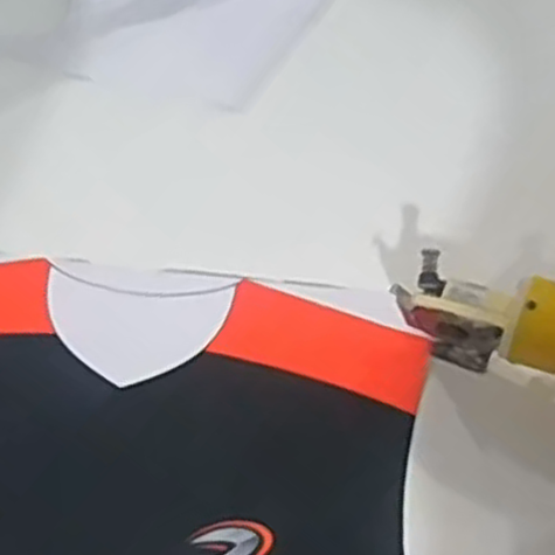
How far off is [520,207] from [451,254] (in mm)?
65

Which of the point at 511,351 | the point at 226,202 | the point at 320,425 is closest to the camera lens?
the point at 511,351

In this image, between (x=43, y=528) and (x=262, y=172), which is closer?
(x=43, y=528)

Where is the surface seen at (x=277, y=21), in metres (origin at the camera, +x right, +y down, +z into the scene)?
(0.000, -0.216, 0.775)

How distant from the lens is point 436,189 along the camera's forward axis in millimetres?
711

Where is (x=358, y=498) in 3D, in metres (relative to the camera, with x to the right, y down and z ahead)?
(0.059, 0.163, 0.634)

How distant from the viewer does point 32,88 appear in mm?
775

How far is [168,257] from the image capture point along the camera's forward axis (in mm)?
714

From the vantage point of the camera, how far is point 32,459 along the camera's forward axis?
65.7 cm

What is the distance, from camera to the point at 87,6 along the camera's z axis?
80.3cm

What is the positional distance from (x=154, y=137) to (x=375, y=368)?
0.27 metres

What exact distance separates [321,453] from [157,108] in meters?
0.33

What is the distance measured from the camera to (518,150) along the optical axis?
72.7 cm

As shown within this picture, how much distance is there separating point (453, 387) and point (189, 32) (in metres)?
0.38

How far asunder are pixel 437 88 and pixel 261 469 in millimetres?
351

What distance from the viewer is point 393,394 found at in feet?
2.15

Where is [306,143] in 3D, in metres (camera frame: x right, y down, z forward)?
(0.024, -0.109, 0.741)

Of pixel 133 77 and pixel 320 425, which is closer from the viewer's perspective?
pixel 320 425

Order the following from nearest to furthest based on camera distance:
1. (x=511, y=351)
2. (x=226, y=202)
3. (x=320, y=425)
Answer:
(x=511, y=351)
(x=320, y=425)
(x=226, y=202)

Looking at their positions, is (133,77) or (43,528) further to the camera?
(133,77)

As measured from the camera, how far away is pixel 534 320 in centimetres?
57.6

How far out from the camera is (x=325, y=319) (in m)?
0.68

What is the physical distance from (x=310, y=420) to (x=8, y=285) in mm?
265
